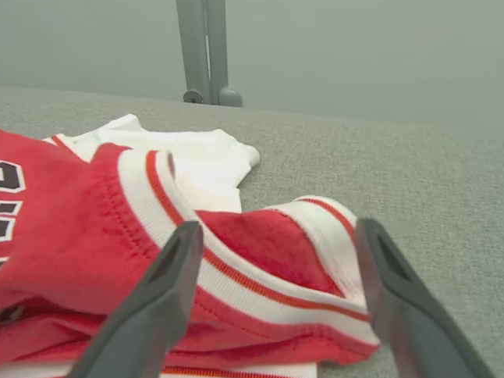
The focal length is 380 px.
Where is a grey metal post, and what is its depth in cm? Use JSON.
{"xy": [203, 11], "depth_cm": 56.1}
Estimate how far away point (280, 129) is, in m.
0.309
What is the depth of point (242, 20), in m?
0.566
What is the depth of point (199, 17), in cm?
57.0
